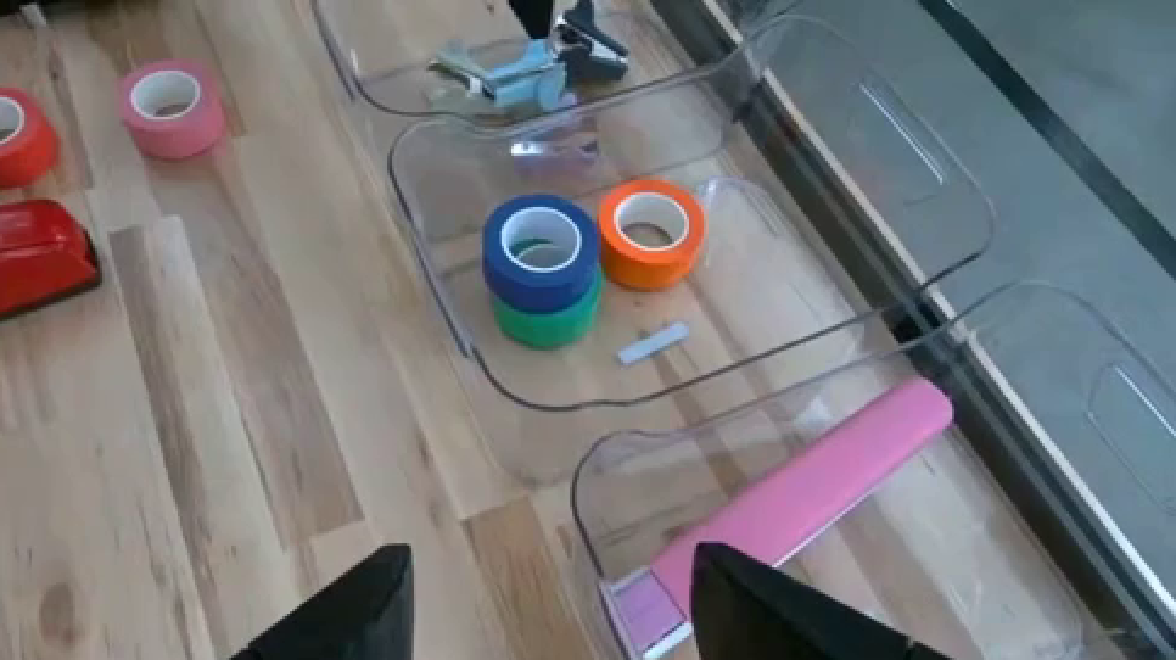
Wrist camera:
Input: Which horizontal direction in the image must a gripper holding the pink stapler at (785, 510) go to deliver it to the blue roll at (536, 227), right or left?
Output: left
Input: If you stood facing the lens, would the pink stapler at (785, 510) be on your right compared to the green roll at (541, 330)?
Output: no
Input: Pulling a blind down over this picture from the top, which disappears first: the green roll at (541, 330) or the blue roll at (536, 227)?
Output: the blue roll
